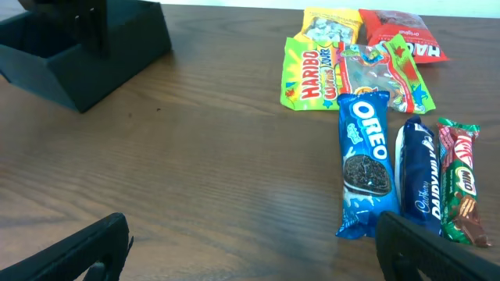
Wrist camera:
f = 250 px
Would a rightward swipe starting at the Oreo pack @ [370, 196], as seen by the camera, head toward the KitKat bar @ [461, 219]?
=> yes
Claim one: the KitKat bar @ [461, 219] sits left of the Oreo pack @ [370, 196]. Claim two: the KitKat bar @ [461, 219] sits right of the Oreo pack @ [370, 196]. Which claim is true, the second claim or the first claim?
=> the second claim
